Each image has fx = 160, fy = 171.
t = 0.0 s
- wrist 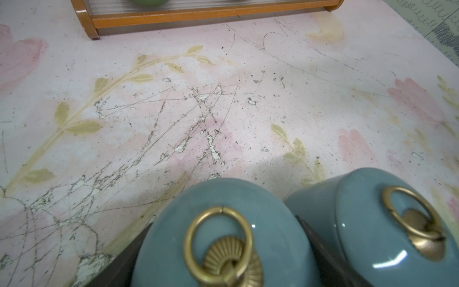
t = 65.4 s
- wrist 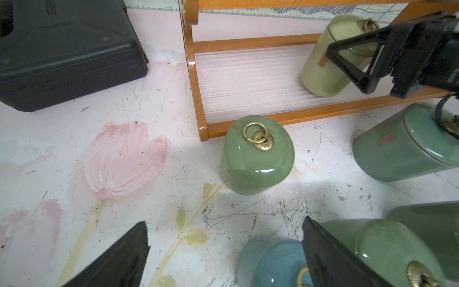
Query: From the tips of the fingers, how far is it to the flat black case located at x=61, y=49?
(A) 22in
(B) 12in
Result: B
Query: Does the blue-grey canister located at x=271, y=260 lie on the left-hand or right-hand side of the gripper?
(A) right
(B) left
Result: A
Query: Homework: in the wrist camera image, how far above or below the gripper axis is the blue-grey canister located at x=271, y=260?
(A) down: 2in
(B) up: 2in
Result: A
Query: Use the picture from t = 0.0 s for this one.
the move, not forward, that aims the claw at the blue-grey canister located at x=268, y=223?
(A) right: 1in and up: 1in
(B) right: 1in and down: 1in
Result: A
